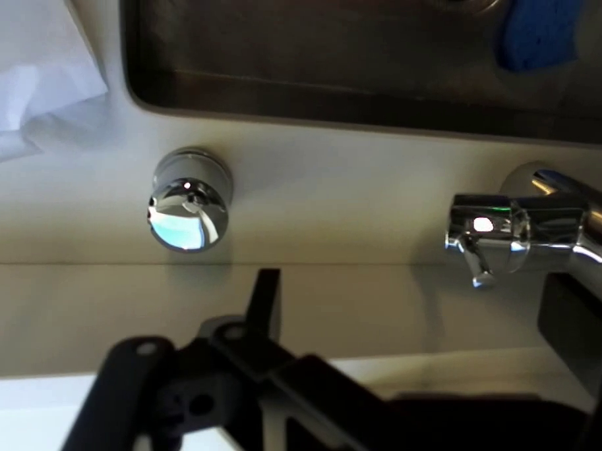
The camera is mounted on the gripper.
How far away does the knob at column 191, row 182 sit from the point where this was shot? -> About 0.247 meters.
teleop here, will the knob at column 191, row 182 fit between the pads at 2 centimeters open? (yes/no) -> no
